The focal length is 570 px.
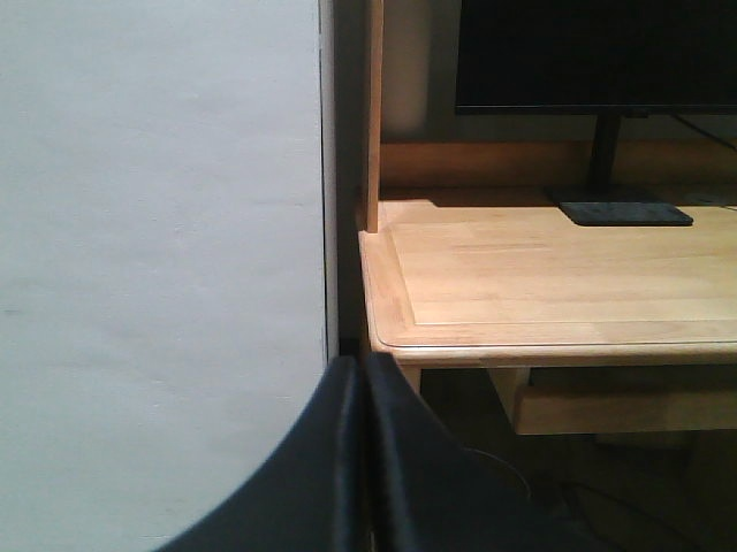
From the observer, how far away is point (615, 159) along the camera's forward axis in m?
1.031

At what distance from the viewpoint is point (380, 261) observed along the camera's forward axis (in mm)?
721

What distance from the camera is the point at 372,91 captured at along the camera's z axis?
732mm

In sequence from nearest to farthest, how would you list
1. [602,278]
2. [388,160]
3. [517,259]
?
[602,278] < [517,259] < [388,160]

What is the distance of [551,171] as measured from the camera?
1017 millimetres

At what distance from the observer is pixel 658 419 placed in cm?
58.9

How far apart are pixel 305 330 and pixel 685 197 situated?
67.0 cm

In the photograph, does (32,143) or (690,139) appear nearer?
(32,143)

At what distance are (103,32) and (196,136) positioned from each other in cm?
15.9

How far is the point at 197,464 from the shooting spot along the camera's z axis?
0.956 m

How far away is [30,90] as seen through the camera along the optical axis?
716 millimetres

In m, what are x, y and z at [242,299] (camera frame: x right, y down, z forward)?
(-0.167, 0.071, 0.842)

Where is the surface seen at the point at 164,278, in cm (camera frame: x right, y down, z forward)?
(-27.6, 3.9, 82.4)

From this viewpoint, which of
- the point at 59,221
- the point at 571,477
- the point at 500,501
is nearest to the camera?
the point at 500,501

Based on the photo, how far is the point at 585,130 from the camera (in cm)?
107.2

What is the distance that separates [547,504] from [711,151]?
2.724ft

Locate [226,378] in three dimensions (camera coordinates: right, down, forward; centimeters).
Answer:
(-20.2, 19.9, 89.4)

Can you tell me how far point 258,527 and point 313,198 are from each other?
0.731 metres

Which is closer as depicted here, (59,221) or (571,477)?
(59,221)

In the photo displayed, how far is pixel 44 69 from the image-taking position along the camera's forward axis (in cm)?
70.7

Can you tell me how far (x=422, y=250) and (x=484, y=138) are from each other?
0.415m

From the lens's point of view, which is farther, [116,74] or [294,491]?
[116,74]

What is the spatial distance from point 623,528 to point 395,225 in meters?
0.931
